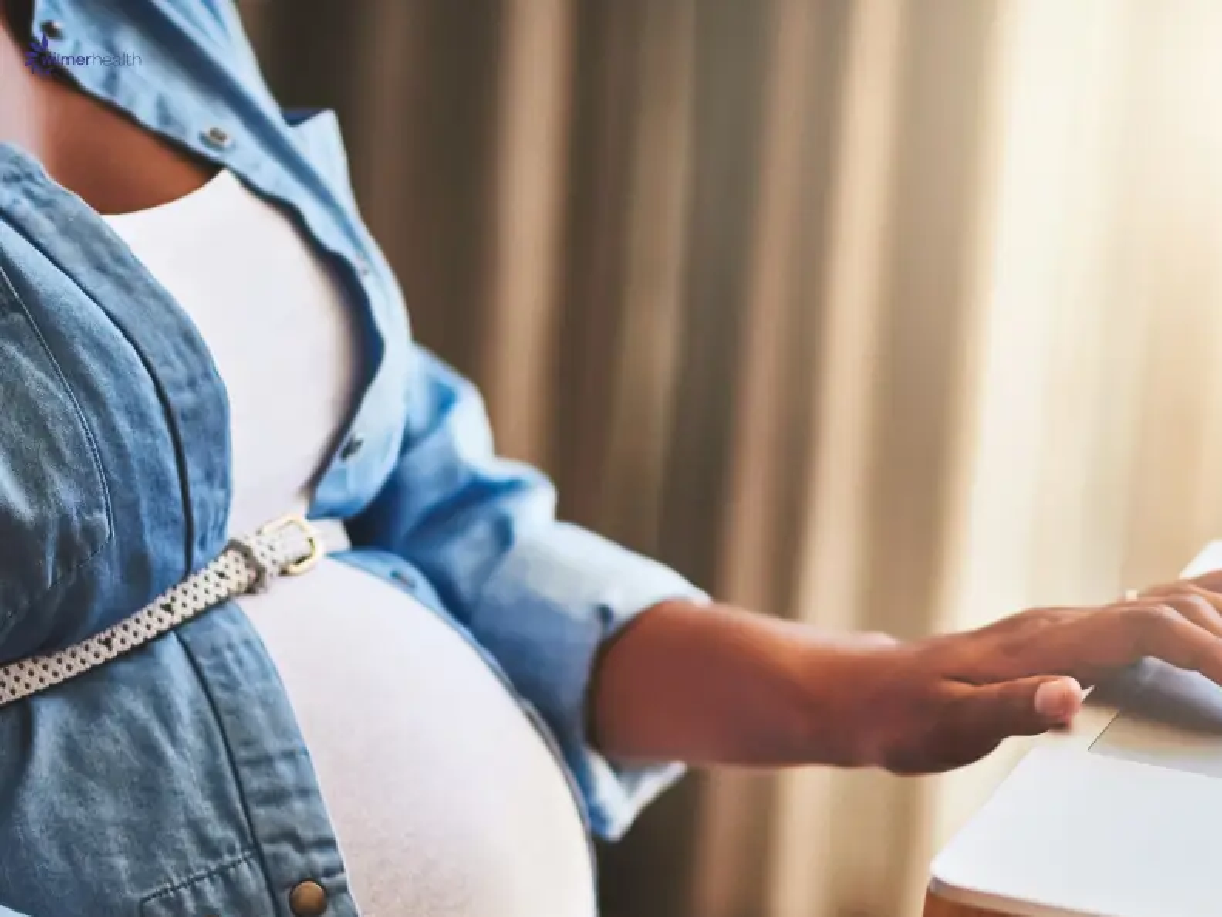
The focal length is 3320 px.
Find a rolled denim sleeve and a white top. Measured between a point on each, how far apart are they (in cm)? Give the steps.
Rolled denim sleeve: pixel (517, 576), depth ~ 162.5 cm
White top: pixel (384, 676), depth ~ 148.0 cm
Offset across the image ~ 7.2 cm
Depth offset = 162.5 - 148.0 = 14.5 cm
Distance = sqrt(offset across the image**2 + depth offset**2) = sqrt(7.2**2 + 14.5**2) = 16.2 cm
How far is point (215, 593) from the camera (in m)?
1.431
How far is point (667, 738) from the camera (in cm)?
162.9
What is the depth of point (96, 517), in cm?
134.8
